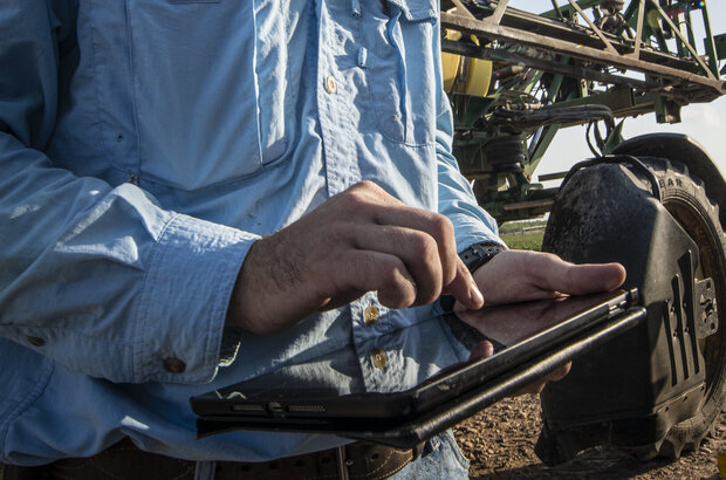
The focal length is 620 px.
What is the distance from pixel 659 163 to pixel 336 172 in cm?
192

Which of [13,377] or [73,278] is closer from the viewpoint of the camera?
[73,278]

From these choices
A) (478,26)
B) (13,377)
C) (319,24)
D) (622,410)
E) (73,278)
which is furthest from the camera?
(478,26)

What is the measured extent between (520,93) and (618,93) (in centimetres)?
127

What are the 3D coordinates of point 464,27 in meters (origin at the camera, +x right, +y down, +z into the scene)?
(0.50, -1.05, 3.08)

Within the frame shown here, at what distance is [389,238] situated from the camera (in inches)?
24.6

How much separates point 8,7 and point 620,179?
1981 millimetres

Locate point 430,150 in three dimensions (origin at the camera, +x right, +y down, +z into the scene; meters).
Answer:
(0.12, -0.16, 1.13)

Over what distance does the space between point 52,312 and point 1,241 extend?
0.32 feet

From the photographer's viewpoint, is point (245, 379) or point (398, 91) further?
point (398, 91)

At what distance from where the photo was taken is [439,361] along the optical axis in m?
0.67

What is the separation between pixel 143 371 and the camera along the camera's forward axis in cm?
74

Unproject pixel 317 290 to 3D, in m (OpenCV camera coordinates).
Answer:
(-0.05, 0.05, 0.66)

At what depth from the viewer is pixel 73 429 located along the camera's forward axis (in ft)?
2.62

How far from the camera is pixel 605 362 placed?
2.13m

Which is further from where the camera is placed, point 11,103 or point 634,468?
point 634,468

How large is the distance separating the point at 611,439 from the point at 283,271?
1.87 metres

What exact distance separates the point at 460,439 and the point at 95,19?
8.37ft

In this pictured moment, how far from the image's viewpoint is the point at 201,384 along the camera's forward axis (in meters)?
0.79

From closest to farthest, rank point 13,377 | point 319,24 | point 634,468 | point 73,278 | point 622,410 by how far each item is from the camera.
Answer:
point 73,278
point 13,377
point 319,24
point 622,410
point 634,468

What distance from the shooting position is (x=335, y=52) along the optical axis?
3.37 feet

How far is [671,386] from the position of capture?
2.12 m

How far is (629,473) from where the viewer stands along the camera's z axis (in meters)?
2.57
